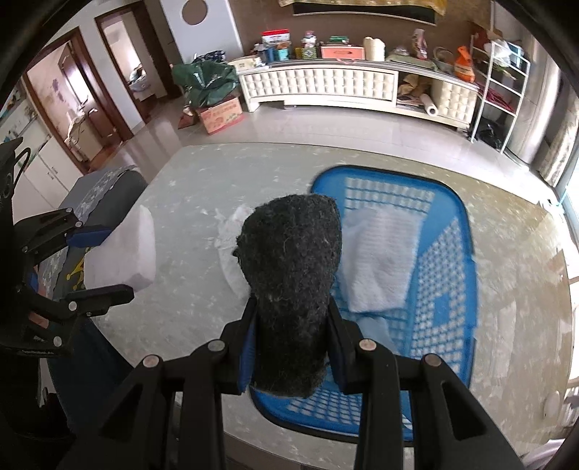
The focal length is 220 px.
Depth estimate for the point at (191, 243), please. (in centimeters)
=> approx. 38.3 cm
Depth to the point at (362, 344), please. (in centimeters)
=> approx. 7.4 cm
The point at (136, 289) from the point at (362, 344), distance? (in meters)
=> approx. 0.139 m
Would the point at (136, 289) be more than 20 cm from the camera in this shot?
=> no
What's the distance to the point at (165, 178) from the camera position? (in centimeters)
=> approx. 51.8 cm
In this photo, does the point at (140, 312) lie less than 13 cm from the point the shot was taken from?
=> no
